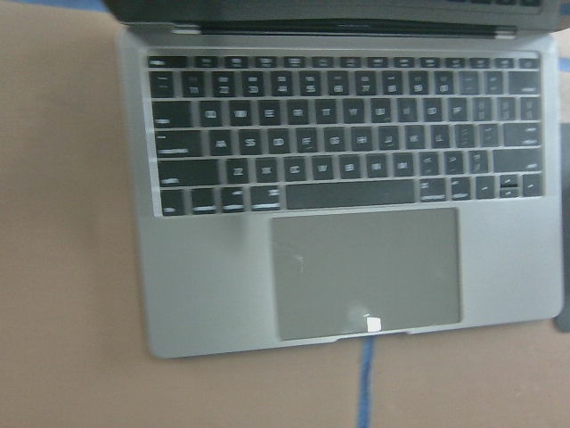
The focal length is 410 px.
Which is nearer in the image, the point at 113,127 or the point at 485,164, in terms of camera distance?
the point at 113,127

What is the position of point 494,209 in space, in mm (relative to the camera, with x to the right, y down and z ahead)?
(153, -5, 303)

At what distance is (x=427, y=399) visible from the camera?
0.308 metres

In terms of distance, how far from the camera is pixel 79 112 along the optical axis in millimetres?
260

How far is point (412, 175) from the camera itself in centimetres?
29.1

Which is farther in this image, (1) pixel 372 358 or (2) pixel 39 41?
(1) pixel 372 358

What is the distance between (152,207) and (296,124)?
108 mm

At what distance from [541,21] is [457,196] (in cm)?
13.1

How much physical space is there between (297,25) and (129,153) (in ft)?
0.445

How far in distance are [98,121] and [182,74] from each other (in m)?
0.061

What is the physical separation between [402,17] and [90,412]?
0.325 meters

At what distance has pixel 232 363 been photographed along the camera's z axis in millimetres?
284

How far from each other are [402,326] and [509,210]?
11.7 centimetres

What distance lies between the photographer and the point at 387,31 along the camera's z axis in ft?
0.919

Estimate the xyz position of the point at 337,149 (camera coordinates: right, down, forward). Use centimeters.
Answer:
(3.5, -4.6, 28.2)

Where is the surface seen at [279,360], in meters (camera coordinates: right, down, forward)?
(-0.004, 0.100, 0.289)

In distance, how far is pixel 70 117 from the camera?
0.259 metres

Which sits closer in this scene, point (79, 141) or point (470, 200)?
point (79, 141)

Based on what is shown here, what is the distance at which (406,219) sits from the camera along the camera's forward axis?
0.961 feet

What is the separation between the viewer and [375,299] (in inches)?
11.52

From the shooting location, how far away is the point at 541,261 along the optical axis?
31.3 cm
